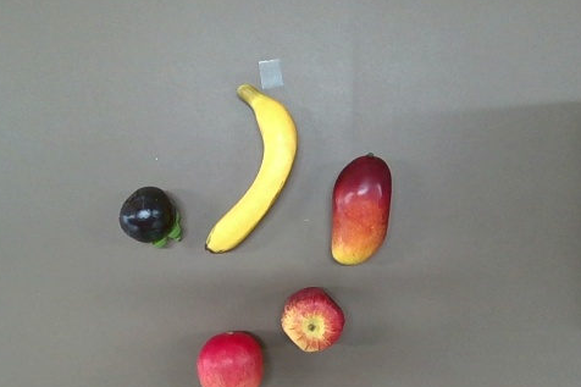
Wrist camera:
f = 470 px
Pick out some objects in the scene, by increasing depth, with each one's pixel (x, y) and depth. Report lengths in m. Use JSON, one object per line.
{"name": "yellow banana", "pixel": [277, 128], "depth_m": 0.503}
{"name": "red apple", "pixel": [310, 318], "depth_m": 0.514}

